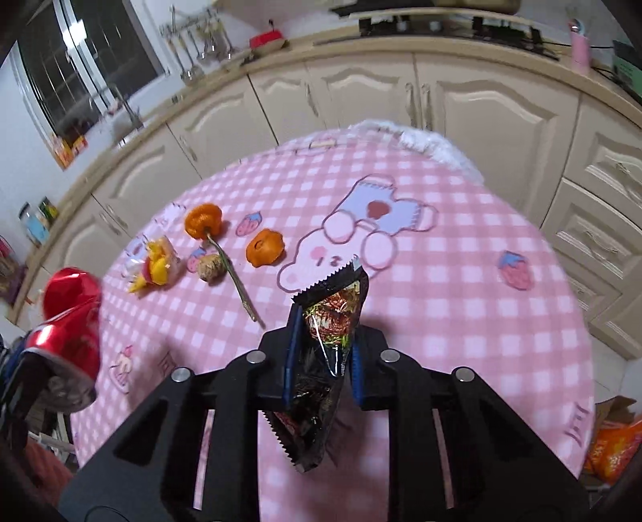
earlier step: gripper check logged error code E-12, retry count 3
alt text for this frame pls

A black gripper holds a shiny packet over a cluttered kitchen table.

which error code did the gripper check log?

E-12

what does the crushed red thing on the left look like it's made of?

thin metal, like a drink can

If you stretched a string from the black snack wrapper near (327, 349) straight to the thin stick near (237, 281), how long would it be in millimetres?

123 mm.

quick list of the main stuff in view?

gripper, dark wrapper, red can, orange and yellow bits, stem, tablecloth, cabinets

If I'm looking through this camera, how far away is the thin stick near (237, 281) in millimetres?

192 mm.

